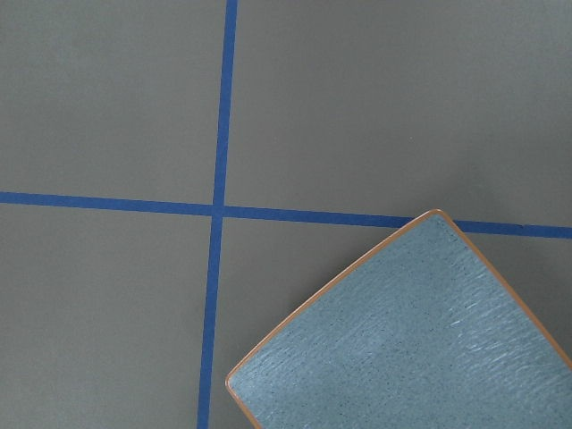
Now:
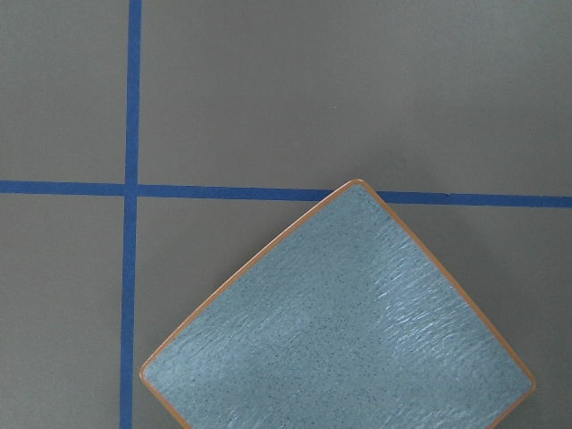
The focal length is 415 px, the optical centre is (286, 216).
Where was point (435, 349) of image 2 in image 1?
[508, 380]
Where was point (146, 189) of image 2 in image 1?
[231, 210]
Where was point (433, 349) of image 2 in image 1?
[506, 380]
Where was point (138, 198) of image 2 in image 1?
[224, 219]
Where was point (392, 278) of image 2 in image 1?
[467, 307]
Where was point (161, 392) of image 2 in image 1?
[243, 401]
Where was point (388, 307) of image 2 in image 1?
[460, 334]
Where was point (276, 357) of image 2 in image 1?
[349, 376]
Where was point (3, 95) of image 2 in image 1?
[111, 123]
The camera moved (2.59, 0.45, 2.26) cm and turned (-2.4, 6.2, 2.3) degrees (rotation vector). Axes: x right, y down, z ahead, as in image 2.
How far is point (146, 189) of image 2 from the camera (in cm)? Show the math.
Match in image 1: (231, 210)
Lens distortion: small
Without the rotation = (231, 210) rotated by (2.4, -6.2, -2.3) degrees = (184, 195)
Disparity in x = 184 − 146 = 38 px
Pixels from centre = 184 − 286 = -102 px
Depth = (focal length × move right − pixels from centre × move ahead) ÷ disparity = (415 × 2.59 − (-102) × 2.26) ÷ 38 = (1074.85 − (-230.52)) ÷ 38 = 1305.37 ÷ 38 = 34.4 cm
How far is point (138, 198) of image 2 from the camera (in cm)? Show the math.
Match in image 1: (224, 219)
Lens distortion: small
Without the rotation = (224, 219) rotated by (2.4, -6.2, -2.3) degrees = (177, 205)
Disparity in x = 177 − 138 = 39 px
Pixels from centre = 177 − 286 = -109 px
Depth = (focal length × move right − pixels from centre × move ahead) ÷ disparity = (415 × 2.59 − (-109) × 2.26) ÷ 39 = (1074.85 − (-246.34)) ÷ 39 = 1321.19 ÷ 39 = 33.9 cm
